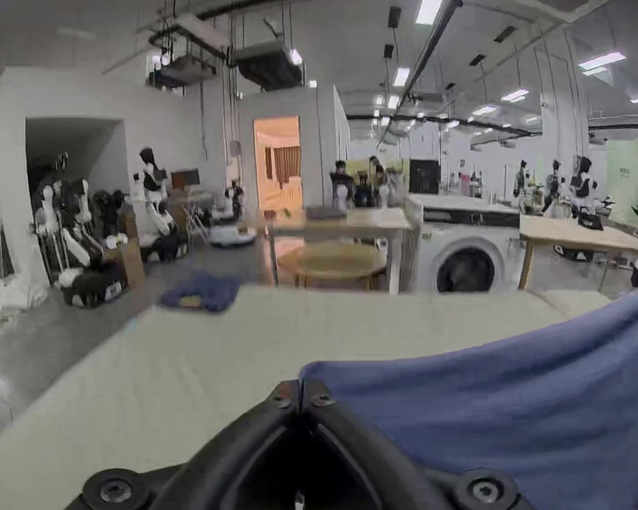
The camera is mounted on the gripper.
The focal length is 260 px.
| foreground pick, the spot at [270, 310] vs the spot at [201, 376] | the spot at [201, 376] |
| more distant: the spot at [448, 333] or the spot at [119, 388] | the spot at [448, 333] |
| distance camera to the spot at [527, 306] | 83.2 centimetres |
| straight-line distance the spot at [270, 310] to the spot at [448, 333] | 62.9 centimetres |
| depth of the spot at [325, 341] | 76.8 centimetres |
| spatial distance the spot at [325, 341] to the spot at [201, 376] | 37.0 centimetres |
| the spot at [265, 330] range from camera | 83.3 centimetres |
